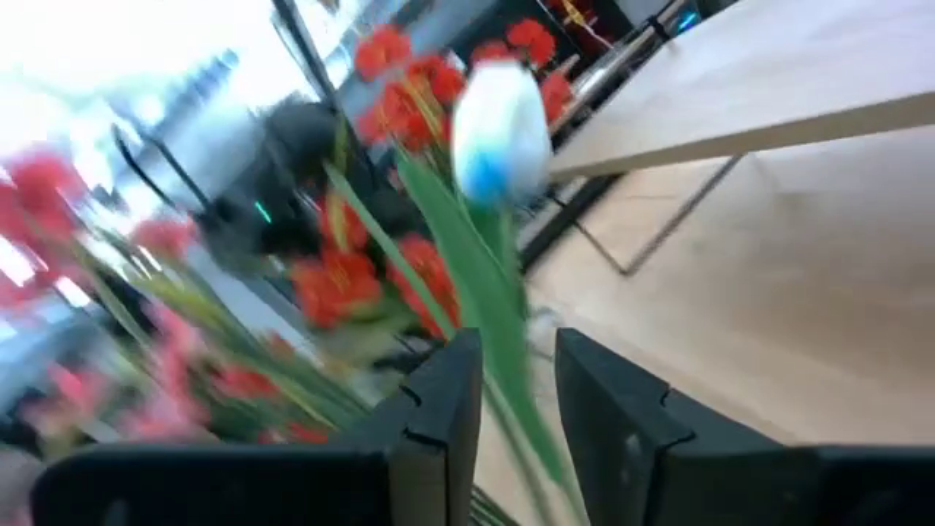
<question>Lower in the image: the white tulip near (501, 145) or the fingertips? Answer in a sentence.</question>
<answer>The fingertips are lower in the image.</answer>
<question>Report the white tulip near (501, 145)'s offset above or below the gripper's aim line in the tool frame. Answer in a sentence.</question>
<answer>For the arm to point straight at the white tulip near (501, 145), its up/down shift in the gripper's own frame is 1.5 inches up.</answer>
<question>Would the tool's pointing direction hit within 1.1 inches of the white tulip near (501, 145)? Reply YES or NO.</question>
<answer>NO</answer>
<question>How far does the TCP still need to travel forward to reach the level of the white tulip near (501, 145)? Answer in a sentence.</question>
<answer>Ignoring sideways offset, the white tulip near (501, 145) is ahead of the fingertips along the approach axis by 2.3 inches.</answer>
